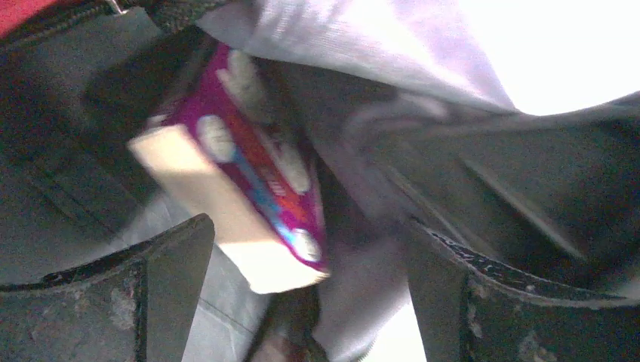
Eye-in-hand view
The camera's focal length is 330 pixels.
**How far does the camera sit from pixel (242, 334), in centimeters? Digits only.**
25.1

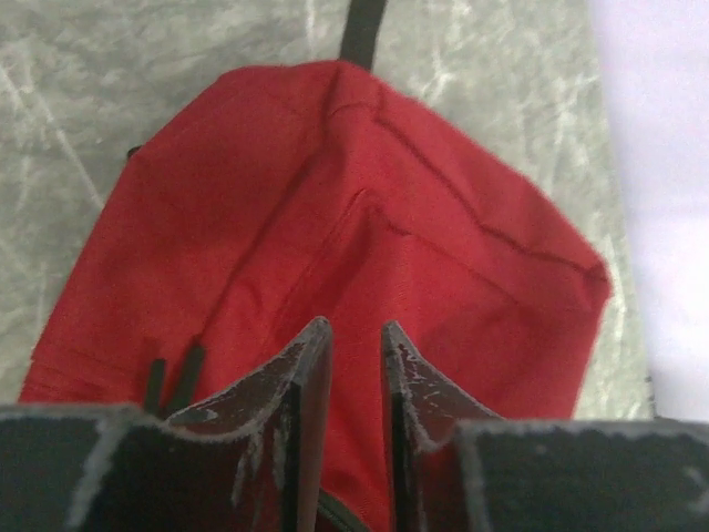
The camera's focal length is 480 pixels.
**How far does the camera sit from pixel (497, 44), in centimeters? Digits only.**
42.6

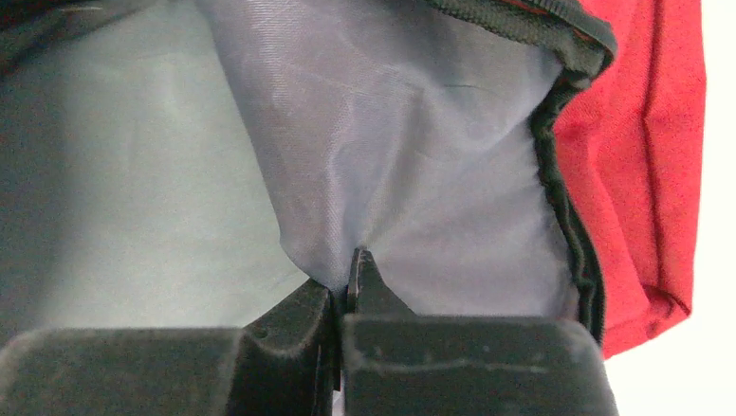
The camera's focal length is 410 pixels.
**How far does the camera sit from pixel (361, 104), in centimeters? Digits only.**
14.7

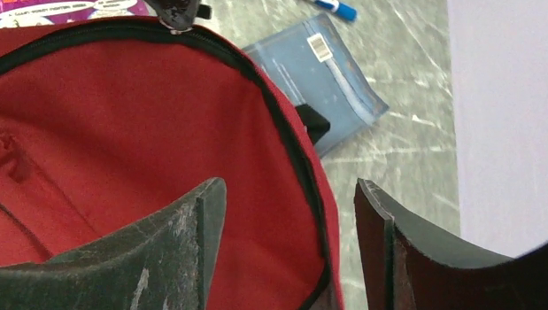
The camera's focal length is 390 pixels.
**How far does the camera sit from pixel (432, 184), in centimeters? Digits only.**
53.6

